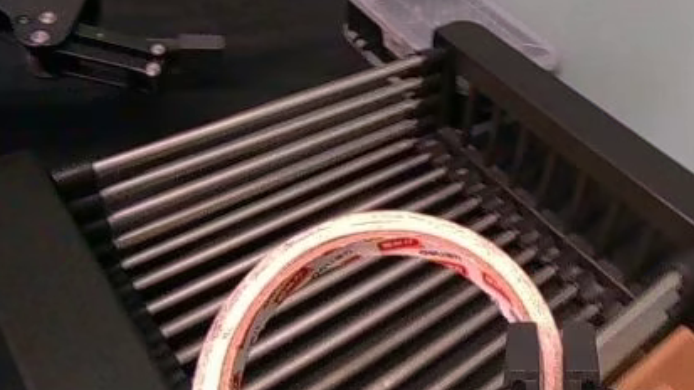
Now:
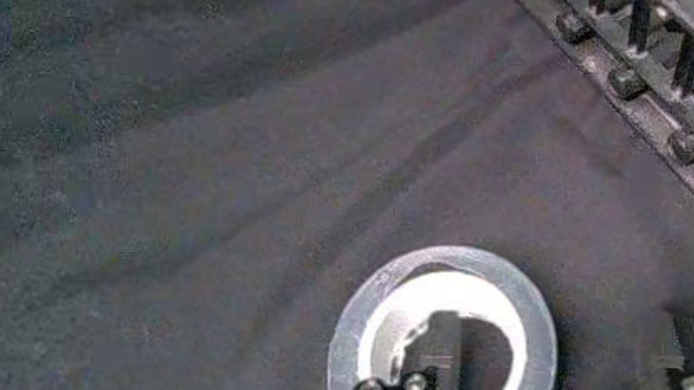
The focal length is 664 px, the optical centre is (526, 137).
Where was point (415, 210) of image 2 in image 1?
out of view
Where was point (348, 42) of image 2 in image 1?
out of view
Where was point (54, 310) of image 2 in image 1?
out of view
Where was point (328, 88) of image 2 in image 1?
out of view
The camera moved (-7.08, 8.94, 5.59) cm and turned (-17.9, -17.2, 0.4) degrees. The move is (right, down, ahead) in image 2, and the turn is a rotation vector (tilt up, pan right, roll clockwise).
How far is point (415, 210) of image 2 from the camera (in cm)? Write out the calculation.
Same point in image 1: out of view, so can't triangulate
Depth ~ 21.9 cm
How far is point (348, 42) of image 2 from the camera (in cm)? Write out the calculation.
Same point in image 1: out of view, so can't triangulate
Depth ~ 26.2 cm
